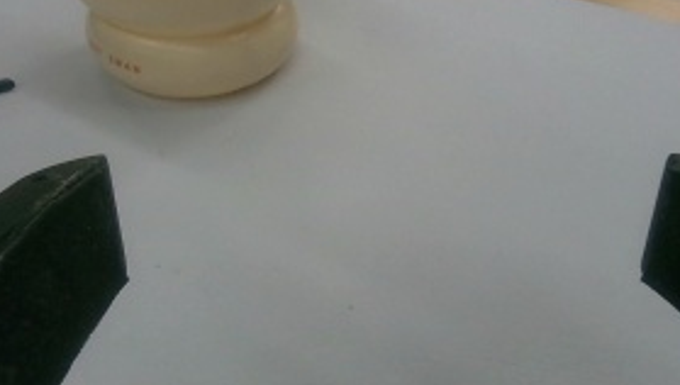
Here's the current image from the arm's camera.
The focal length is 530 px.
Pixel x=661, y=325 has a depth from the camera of 17.0 cm.
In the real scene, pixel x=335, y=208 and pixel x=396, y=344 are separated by 6.1 cm, point to point.
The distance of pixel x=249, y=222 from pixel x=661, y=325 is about 14.4 cm.
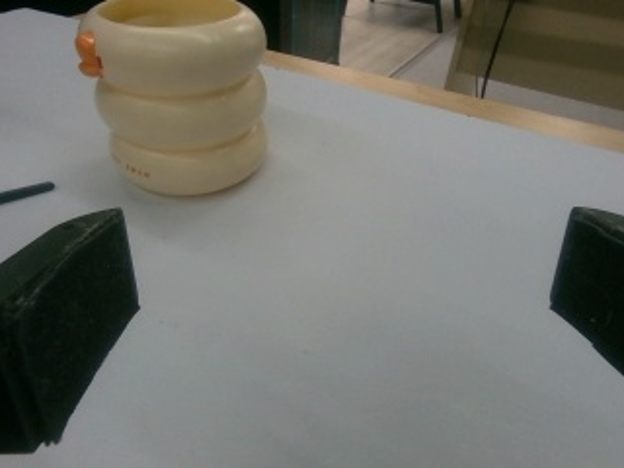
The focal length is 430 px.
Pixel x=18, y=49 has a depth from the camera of 45.9 cm.
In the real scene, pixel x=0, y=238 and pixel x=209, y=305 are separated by 13.1 cm, point to point.
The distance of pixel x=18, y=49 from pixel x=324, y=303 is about 47.4 cm.
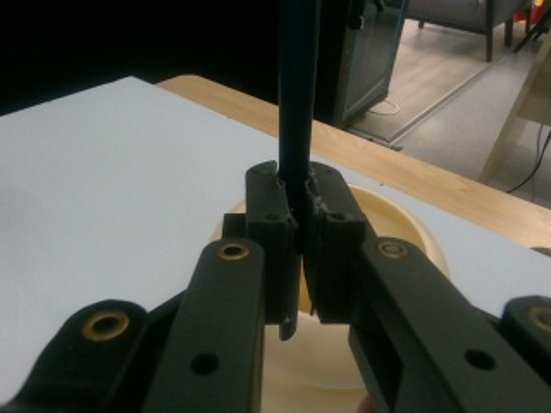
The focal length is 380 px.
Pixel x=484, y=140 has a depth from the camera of 192.0 cm.
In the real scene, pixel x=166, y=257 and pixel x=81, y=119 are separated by 25.8 cm, point to point.
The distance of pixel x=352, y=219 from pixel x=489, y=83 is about 294.4 cm.
